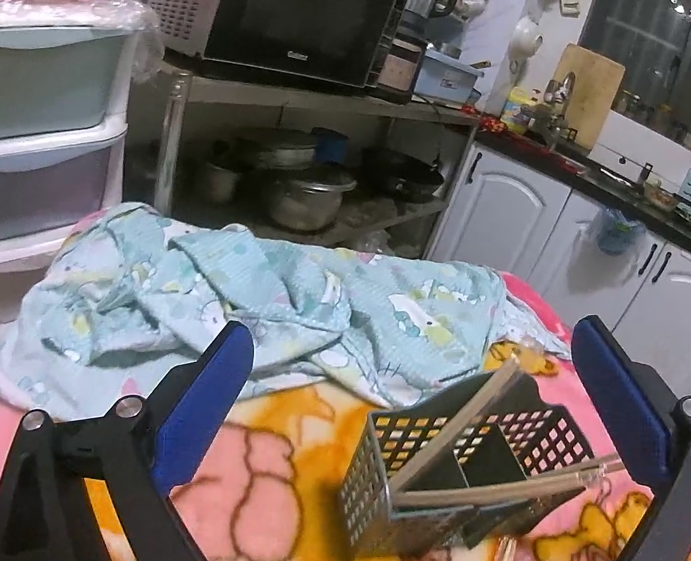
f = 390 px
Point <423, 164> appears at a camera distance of 1.47 m.
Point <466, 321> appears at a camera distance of 0.53 m.
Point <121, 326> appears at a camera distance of 0.34 m.
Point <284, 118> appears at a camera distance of 1.11 m.
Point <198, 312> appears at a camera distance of 0.39 m.
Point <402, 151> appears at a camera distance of 1.54 m.
